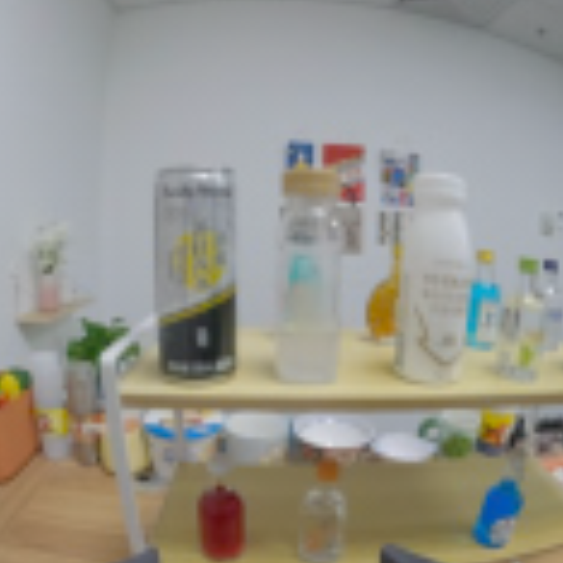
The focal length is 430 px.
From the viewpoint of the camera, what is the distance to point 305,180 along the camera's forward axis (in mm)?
268

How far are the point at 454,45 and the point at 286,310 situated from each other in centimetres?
247.3

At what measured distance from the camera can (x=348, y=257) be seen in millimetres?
2112

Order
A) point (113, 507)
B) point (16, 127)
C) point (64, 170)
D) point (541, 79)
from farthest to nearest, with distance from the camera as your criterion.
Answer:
point (541, 79), point (64, 170), point (16, 127), point (113, 507)

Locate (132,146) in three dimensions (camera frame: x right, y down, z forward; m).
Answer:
(-0.759, -0.733, 2.035)

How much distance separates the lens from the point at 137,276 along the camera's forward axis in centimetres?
209.6

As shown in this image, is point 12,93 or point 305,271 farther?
point 12,93

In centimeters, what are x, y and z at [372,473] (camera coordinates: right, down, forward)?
(11.1, 22.3, 45.1)

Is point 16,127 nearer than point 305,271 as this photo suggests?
No

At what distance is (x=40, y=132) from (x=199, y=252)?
153.4 centimetres

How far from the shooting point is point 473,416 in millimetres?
767

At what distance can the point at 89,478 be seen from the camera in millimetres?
649

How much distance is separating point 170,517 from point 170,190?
1.014 feet

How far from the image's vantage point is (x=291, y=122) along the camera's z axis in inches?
80.51

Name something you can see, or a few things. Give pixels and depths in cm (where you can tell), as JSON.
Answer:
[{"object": "clear little bottle", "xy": [324, 526]}, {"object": "two-level shelf rack", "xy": [368, 387], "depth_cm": 27.7}, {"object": "blue bottle", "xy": [498, 512], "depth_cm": 30.0}, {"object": "white bottle", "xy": [435, 281], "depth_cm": 27.2}, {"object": "small red bottle", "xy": [218, 522], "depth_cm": 29.2}]

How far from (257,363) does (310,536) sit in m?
0.150

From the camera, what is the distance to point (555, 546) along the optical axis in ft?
0.943

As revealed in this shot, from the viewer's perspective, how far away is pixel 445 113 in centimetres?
205.4
